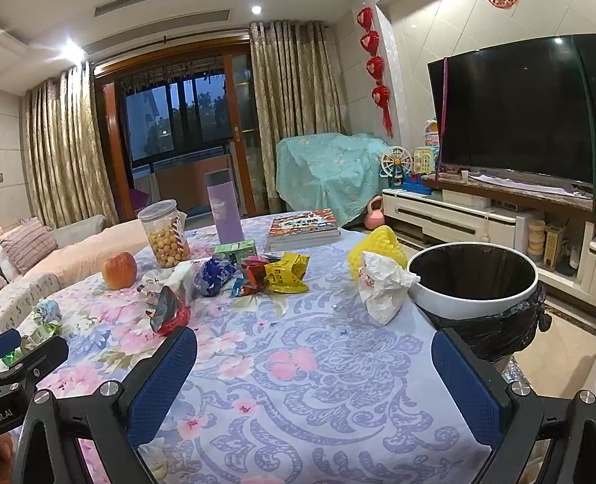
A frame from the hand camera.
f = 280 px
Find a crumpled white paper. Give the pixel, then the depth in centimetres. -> [382, 283], 29.8 centimetres
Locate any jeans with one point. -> not in the image
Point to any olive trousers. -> no olive trousers visible
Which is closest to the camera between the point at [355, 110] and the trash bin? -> the trash bin
